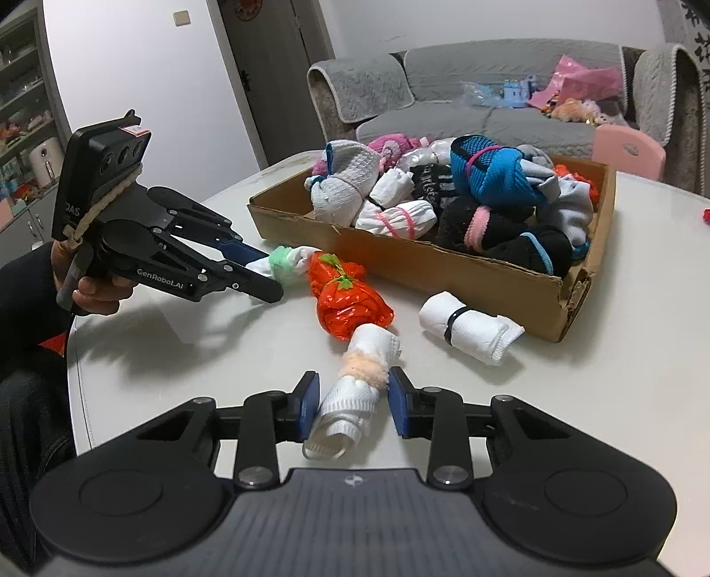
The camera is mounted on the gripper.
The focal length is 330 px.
Prompt: Compute the depth of the grey sofa at x=488, y=119 in camera coordinates.
Response: 101.4 centimeters

Prompt: Where along the depth axis is the shallow cardboard box at x=399, y=262, counting from the camera?
Response: 20.5 centimeters

Prompt: From this vantage point, how far off is the surface at x=167, y=338?
Response: 26.0 centimeters

Prompt: Out of the surface at x=533, y=120 and the surface at x=233, y=145, which one is the farther away?
Response: The surface at x=233, y=145

Prompt: Need to know how much deeper the surface at x=172, y=304 is than the surface at x=553, y=225.
Response: 10.5 centimeters

